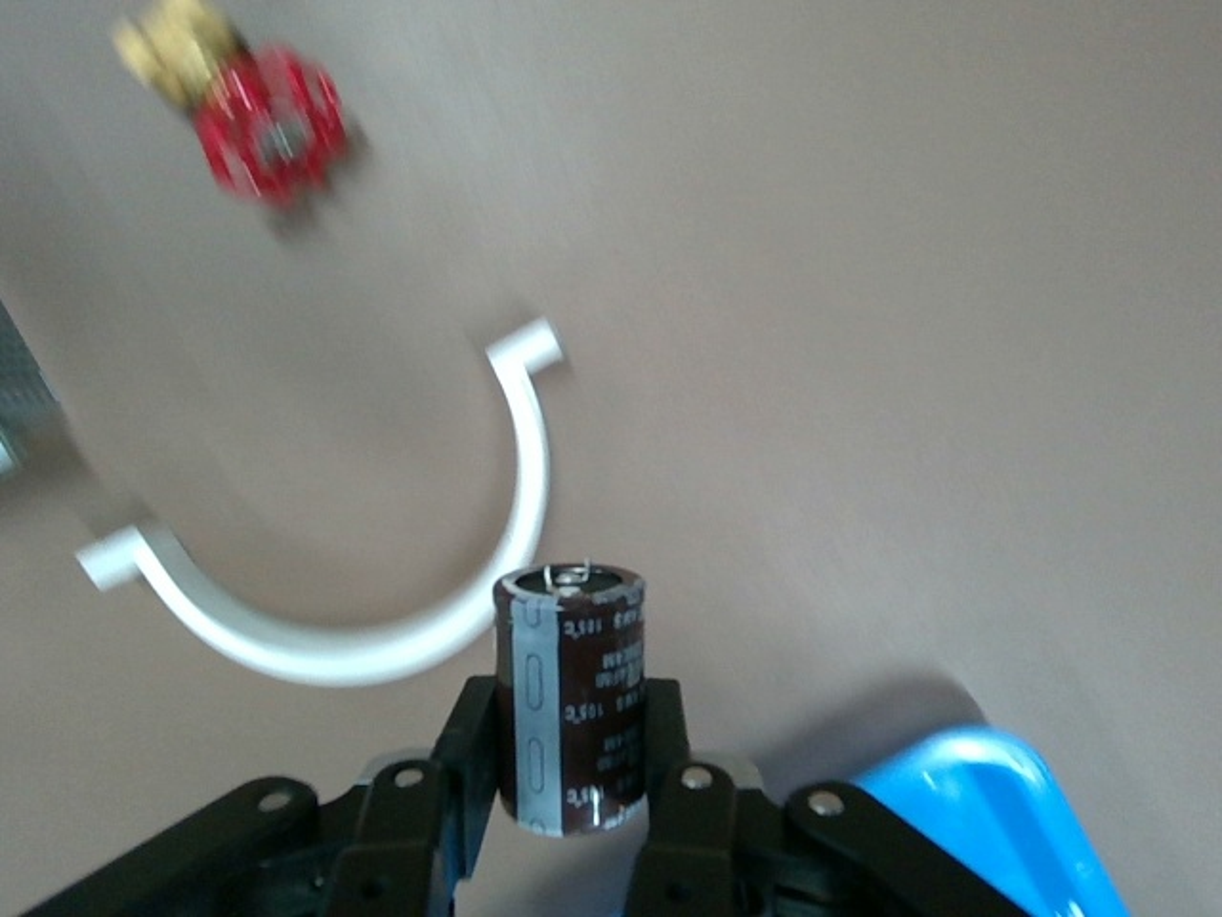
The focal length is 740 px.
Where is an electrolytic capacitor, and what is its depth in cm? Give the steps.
Pixel: (573, 669)
Opposite edges: (569, 564), (569, 833)
Size in pixels = 833 - 564 = 269 px
True size ~ 5.0 cm
Distance from the camera = focal length * true size / size in pixels = 740 * 5.0 / 269 = 13.8 cm
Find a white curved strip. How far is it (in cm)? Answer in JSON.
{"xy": [361, 640], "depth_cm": 30.1}
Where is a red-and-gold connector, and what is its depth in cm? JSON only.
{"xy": [258, 104], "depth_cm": 23.5}
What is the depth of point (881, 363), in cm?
30.1
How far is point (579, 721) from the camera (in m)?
0.133
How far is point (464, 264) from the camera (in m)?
0.288
